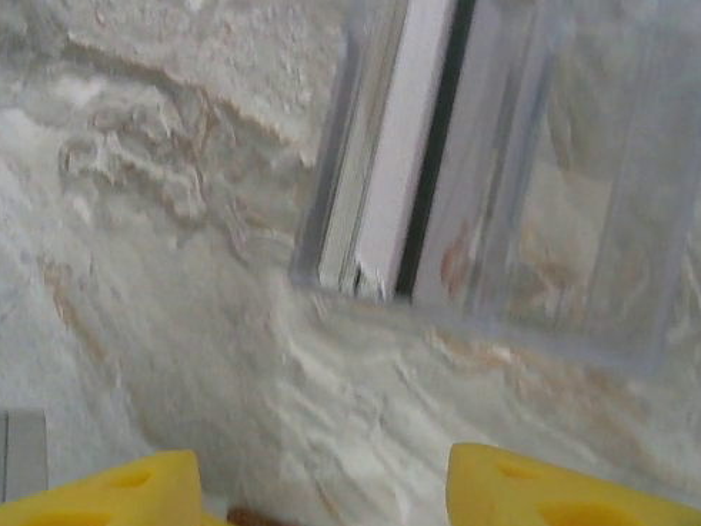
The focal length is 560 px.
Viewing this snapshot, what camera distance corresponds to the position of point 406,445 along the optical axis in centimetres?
20.0

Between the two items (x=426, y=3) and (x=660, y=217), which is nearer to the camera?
(x=426, y=3)

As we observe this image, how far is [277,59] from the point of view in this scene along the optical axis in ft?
0.775

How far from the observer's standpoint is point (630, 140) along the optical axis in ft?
0.592

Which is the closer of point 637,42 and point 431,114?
point 431,114

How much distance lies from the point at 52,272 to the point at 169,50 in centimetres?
12.9

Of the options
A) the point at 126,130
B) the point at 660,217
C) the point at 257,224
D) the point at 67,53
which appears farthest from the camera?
the point at 67,53

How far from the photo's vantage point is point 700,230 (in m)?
0.171

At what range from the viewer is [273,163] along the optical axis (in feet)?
0.762

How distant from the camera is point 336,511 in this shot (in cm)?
20.8

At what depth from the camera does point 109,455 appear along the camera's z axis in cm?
25.4

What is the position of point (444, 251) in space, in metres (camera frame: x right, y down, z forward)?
(0.027, -0.003, 0.163)

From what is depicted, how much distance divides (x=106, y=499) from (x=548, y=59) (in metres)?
0.186

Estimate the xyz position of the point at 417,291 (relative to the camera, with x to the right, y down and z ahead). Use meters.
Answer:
(0.018, 0.008, 0.150)

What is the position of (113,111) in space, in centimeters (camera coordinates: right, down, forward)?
(-11.9, -7.6, 27.2)

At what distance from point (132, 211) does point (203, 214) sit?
0.043 meters

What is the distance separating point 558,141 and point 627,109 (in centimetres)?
2.2

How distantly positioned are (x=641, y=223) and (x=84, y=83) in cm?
26.6

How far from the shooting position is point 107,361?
0.260 meters

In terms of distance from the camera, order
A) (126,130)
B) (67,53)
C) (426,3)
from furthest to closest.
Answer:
1. (67,53)
2. (126,130)
3. (426,3)

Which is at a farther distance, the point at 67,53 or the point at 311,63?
the point at 67,53

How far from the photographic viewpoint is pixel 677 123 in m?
0.176

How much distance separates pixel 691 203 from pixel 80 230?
0.260 m
